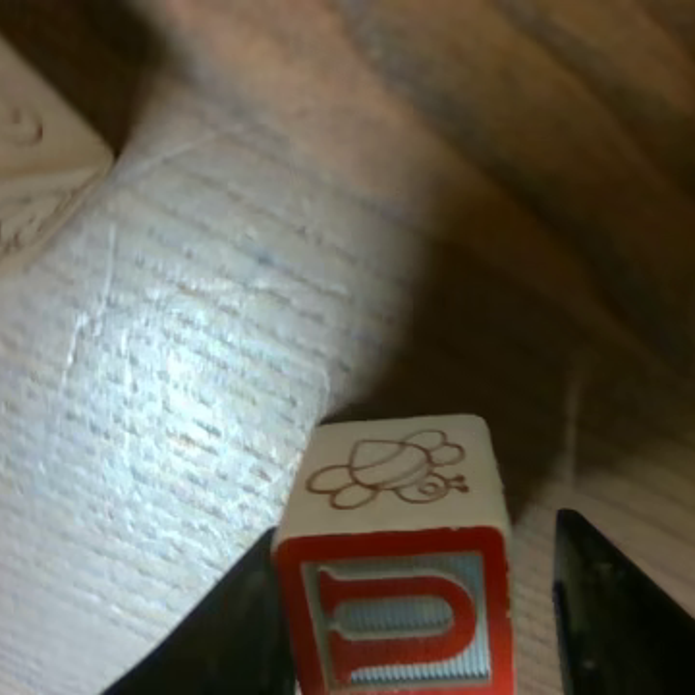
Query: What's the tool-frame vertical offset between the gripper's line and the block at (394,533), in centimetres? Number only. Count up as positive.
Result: 1.8
